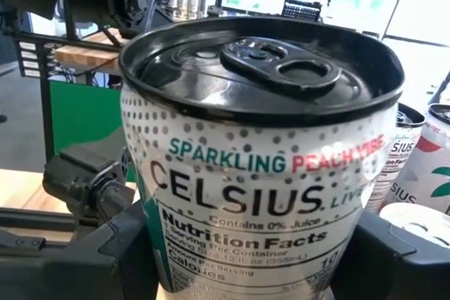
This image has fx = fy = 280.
Operator: If the camera were level and pointing due north, would the silver can at pixel (426, 222) be toward the west or east?
Robot: East
Operator: Does a band rising from the image's bottom edge touch the silver can at pixel (426, 222) before it touches the slim can at pixel (409, 118)?
Robot: Yes
Operator: To open up the sideways distance to the silver can at pixel (426, 222), should the arm shift left or right as seen by the wrist camera?
Robot: Left
